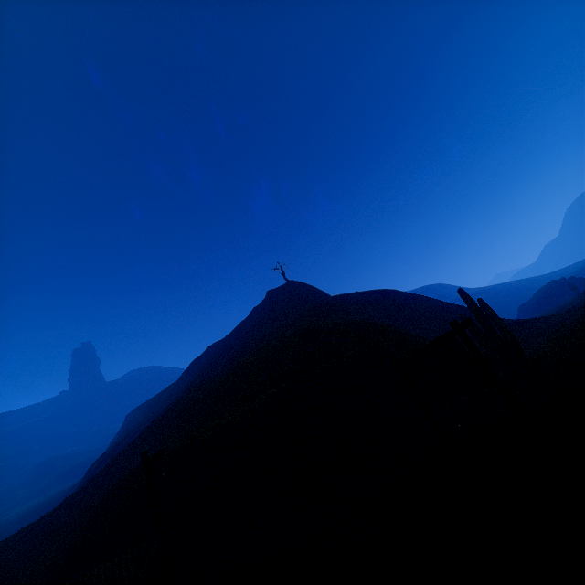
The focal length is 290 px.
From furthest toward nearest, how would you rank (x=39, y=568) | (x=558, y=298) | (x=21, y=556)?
(x=558, y=298) > (x=21, y=556) > (x=39, y=568)

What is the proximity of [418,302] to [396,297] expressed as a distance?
95.9 inches

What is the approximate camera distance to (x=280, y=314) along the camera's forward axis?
3669cm

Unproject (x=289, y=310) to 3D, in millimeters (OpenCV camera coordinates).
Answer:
(-404, 2253, 36969)

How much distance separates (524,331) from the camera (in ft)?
77.4

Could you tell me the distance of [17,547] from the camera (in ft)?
61.8

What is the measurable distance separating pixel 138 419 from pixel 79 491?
3942 centimetres

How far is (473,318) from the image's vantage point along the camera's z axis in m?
28.9

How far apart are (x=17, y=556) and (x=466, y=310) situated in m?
39.9

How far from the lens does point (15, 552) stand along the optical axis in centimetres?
1845

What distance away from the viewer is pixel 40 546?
17.9 meters

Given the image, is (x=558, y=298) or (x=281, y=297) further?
(x=558, y=298)

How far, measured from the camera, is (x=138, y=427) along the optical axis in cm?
4481

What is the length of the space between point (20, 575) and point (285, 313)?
27976 mm

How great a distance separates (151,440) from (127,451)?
8.72ft

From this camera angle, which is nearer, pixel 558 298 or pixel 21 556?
pixel 21 556

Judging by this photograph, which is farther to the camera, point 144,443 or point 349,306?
point 349,306

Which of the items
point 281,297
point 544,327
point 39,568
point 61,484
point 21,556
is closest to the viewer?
point 39,568

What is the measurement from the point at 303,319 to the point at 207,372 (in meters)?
16.2

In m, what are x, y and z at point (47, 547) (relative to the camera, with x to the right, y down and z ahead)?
(-14.47, 15.12, 17.31)

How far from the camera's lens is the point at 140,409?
64.5 metres

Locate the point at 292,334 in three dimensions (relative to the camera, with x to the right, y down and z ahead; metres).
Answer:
(0.03, 2.57, 18.08)

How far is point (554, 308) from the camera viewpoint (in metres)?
54.0
